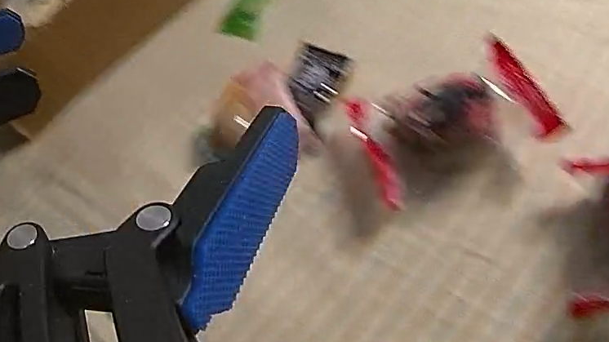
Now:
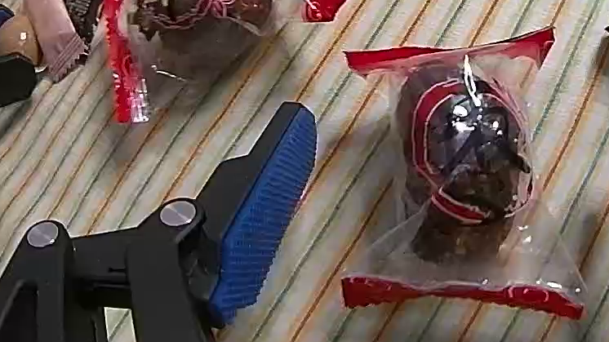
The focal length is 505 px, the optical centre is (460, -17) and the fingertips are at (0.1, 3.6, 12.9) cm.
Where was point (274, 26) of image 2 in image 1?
[501, 139]
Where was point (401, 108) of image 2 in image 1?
[608, 195]
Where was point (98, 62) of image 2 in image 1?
[334, 155]
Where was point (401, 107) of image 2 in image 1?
[608, 195]
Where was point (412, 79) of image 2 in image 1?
out of view
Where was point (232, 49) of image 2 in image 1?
[467, 154]
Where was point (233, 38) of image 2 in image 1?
[468, 146]
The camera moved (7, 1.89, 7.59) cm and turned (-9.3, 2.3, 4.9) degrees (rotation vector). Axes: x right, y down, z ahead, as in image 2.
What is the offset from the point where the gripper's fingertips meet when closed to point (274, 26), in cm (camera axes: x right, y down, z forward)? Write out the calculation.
In image 1: (501, 139)
Lens distortion: small
Corrected for the turn = (501, 139) rotated by (9.3, -2.3, -4.9) degrees = (489, 50)
Shift in x = 489 - 274 = 215 px
Pixels from centre = 489 - 460 = 29 px
Depth = (focal length * move right - pixels from centre * move ahead) / shift = (505 * 7 - 29 * 7.59) / 215 = (3535 - 220.11) / 215 = 3314.89 / 215 = 15.4 cm
Right of the camera ≈ -6.0 cm
Down from the camera ≈ 1.4 cm
Offset = (right, down, depth) - fingertips = (-6.0, 1.4, 15.4) - (0.1, 3.6, 12.9) = (-6.1, -2.2, 2.5) cm
Would the fingertips close on that exact spot? no
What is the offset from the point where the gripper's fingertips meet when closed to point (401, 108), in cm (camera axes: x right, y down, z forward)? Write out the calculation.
In image 1: (608, 195)
Lens distortion: too large to triangulate
Depth by eye ≈ 11.3 cm
Right of the camera = (x - centre x) * depth / focal length = (401 - 460) * 11.3 / 505 = -1.3 cm
Down from the camera = (y - centre y) * depth / focal length = (108 - (-17)) * 11.3 / 505 = 2.8 cm
Offset = (right, down, depth) - fingertips = (-1.3, 2.8, 11.3) - (0.1, 3.6, 12.9) = (-1.4, -0.8, -1.6) cm
Would the fingertips close on that exact spot? maybe
